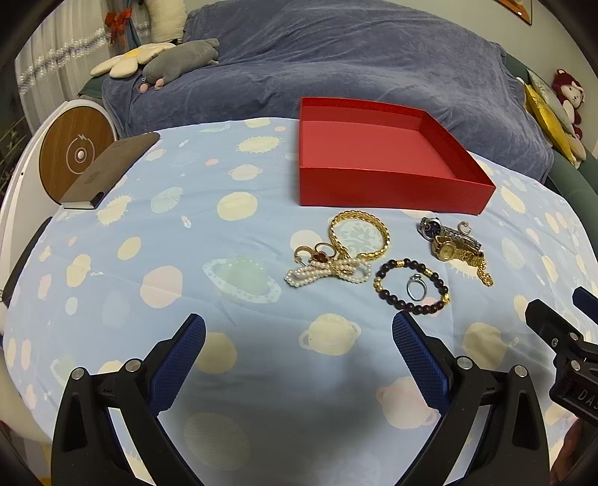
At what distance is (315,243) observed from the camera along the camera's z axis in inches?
8.35

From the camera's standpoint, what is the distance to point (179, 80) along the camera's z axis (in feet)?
2.314

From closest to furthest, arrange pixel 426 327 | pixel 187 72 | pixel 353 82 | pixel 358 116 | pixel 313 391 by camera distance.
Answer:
pixel 313 391 < pixel 426 327 < pixel 358 116 < pixel 353 82 < pixel 187 72

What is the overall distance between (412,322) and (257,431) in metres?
0.122

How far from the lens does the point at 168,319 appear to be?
0.541 ft

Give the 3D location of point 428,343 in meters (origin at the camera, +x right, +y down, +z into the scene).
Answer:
(0.052, 0.038, 0.079)

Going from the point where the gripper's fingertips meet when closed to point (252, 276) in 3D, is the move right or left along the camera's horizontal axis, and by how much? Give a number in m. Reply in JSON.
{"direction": "left", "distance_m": 0.040}

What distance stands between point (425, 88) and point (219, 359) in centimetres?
102.6

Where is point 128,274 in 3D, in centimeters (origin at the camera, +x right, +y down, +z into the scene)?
(-17.7, 2.3, 18.9)

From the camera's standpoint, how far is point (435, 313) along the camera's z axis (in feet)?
0.554

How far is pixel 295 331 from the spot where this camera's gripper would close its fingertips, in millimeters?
42

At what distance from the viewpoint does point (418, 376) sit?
0.079 m

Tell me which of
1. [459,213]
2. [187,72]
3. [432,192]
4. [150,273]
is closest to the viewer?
[150,273]

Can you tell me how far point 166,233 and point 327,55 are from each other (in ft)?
3.595

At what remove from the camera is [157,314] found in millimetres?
167

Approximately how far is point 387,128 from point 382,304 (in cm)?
34.7

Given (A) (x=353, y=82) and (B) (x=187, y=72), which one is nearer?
(A) (x=353, y=82)

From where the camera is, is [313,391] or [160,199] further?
[160,199]

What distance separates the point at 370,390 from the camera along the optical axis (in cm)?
13.6

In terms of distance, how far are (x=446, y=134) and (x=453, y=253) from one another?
0.227 meters

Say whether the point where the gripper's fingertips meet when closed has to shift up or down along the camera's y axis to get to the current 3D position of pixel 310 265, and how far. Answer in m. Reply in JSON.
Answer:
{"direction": "up", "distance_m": 0.023}

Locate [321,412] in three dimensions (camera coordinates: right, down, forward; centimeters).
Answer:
(1.5, 10.9, 12.8)

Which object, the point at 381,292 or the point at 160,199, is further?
the point at 160,199

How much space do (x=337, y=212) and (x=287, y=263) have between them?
0.079m

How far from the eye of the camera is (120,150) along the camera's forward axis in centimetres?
32.9

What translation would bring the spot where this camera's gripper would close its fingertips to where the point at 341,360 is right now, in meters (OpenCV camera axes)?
(0.030, 0.043, 0.020)

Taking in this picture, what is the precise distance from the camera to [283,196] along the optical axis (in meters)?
0.250
